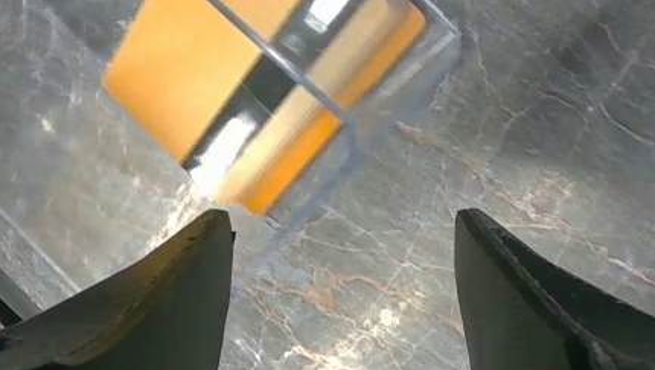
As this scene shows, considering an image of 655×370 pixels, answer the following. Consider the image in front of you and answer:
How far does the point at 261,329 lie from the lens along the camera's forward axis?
239 mm

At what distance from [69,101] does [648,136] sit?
0.186m

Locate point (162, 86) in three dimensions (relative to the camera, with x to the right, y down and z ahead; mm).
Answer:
(-51, -31, 204)

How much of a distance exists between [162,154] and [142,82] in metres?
0.026

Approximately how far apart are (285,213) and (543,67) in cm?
9.3

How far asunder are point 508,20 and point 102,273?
0.194m

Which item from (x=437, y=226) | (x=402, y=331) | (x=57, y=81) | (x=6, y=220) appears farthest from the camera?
(x=6, y=220)

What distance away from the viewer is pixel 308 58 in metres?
0.175

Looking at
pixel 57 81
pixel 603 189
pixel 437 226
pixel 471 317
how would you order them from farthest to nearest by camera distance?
1. pixel 57 81
2. pixel 437 226
3. pixel 603 189
4. pixel 471 317

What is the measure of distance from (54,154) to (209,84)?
0.295 feet

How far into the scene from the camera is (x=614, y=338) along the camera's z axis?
7.6 centimetres

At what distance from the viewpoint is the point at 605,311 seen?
87 mm

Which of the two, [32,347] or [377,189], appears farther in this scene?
[377,189]

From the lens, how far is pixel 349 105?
177mm

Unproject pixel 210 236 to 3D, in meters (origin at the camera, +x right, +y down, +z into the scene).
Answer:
(-0.022, 0.010, 0.125)

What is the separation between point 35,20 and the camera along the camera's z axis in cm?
22.2

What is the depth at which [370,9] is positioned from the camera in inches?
6.35

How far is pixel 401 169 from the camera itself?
0.590ft

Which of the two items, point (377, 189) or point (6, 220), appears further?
point (6, 220)

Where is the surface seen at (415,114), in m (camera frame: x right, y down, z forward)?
(0.023, -0.018, 0.170)

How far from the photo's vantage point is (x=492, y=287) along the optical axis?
0.367 feet

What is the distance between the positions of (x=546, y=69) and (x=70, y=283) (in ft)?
0.722

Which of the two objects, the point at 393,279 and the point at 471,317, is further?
the point at 393,279
